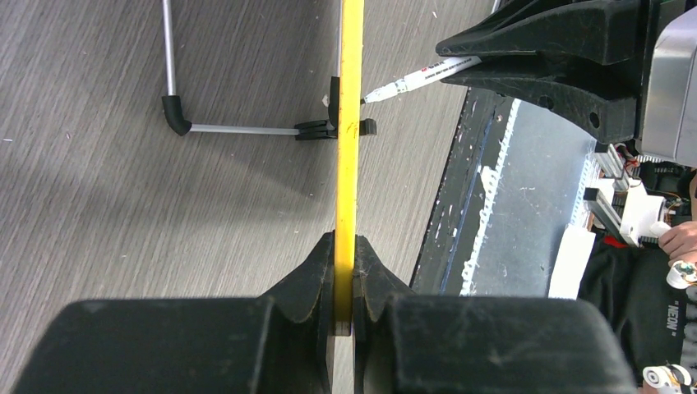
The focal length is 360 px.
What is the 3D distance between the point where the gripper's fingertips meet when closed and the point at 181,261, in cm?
15.3

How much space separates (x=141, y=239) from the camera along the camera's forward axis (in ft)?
0.75

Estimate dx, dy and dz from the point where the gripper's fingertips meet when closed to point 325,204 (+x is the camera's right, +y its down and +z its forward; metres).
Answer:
(-0.018, -0.013, 0.175)

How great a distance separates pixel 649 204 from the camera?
930 mm

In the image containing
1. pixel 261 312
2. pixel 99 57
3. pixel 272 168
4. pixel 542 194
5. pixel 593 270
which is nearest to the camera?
pixel 261 312

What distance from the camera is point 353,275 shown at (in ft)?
0.33

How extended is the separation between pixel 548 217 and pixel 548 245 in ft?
0.19

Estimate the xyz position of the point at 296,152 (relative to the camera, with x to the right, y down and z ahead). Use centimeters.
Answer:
(-4.3, -4.0, 29.8)

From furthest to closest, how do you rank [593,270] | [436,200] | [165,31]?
[593,270] > [436,200] > [165,31]

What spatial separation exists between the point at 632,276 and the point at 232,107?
1.17 m

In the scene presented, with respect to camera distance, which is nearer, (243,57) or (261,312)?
(261,312)

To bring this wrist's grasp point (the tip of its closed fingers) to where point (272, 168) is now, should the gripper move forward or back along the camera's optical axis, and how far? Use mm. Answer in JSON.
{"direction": "forward", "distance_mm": 136}

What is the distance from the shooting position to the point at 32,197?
193 millimetres

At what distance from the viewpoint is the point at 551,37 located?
0.538 feet

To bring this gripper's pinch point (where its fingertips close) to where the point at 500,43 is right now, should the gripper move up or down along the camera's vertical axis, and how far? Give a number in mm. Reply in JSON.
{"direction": "up", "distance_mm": 102}

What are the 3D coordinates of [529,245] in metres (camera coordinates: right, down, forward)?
(0.321, 0.081, 0.624)

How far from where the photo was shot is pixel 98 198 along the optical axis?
21.2 cm

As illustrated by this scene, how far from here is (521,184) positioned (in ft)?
1.89

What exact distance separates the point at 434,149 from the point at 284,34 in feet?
0.72

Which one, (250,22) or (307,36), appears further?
(307,36)

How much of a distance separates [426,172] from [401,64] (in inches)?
4.90

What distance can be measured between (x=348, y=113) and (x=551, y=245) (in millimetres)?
723

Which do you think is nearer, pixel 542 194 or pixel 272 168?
pixel 272 168

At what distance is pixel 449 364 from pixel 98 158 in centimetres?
24.2

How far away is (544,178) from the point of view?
0.64 meters

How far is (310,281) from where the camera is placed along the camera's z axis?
92 mm

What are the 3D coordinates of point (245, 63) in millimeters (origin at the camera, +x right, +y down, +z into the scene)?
(-76, -100, 262)
